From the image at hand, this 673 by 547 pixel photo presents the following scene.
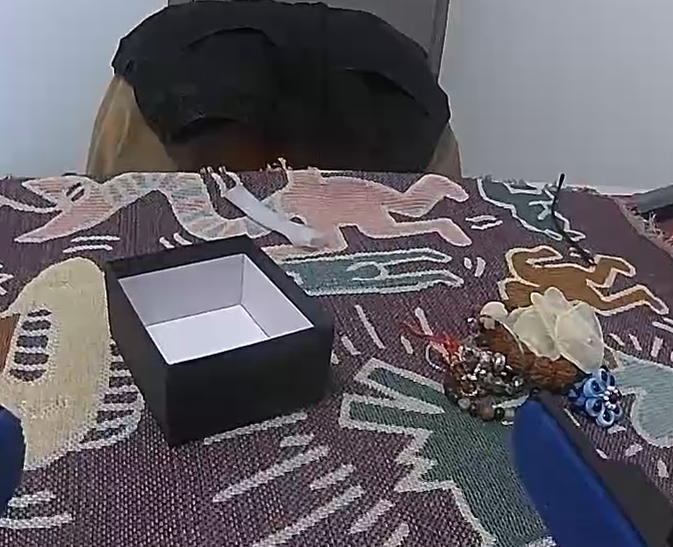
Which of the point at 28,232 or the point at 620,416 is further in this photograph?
the point at 28,232

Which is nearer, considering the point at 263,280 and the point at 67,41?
the point at 263,280

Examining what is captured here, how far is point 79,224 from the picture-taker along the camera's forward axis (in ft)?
1.740

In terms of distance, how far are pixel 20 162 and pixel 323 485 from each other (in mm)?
1755

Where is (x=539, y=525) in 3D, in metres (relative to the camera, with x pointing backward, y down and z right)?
(-0.313, 0.142, 0.116)

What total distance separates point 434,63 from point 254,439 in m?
1.855

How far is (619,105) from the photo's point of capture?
1.232m

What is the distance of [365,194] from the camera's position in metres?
0.657

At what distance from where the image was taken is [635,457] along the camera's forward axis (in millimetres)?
364

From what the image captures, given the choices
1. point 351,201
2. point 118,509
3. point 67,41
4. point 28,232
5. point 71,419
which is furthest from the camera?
point 67,41

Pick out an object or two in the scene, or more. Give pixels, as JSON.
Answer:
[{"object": "black box", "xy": [220, 337]}]

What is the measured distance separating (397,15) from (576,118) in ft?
2.505

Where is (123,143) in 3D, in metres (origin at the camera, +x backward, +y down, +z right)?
(-0.726, -0.161, -0.266)

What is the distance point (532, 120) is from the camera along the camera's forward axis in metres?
1.545

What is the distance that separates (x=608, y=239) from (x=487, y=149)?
1168 mm

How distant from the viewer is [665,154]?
3.684 ft

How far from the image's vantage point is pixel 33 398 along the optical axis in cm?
34.1

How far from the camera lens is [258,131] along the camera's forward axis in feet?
2.581
